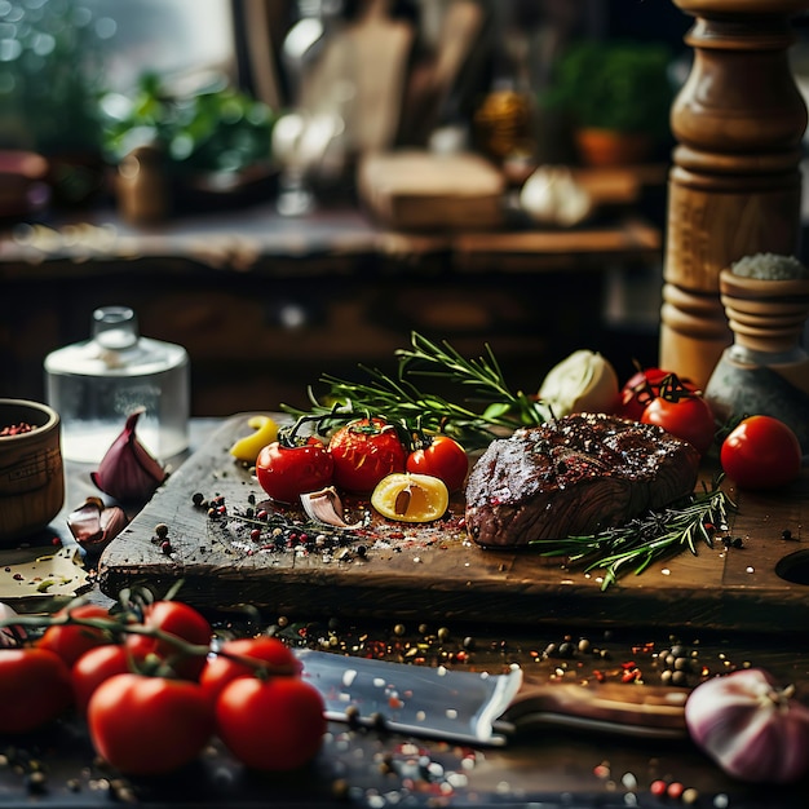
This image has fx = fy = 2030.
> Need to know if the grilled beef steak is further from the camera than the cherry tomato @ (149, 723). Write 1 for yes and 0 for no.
1
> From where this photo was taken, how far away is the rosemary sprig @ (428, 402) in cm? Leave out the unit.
102.1
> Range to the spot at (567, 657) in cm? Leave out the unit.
87.3
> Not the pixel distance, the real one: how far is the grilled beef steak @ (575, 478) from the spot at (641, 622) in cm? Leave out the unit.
7.2
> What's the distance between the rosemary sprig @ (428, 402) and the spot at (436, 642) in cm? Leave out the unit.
17.0
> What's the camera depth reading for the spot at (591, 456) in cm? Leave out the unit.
93.5
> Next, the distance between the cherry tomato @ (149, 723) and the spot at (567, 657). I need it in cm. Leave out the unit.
19.6
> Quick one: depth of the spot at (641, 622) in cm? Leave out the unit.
88.8
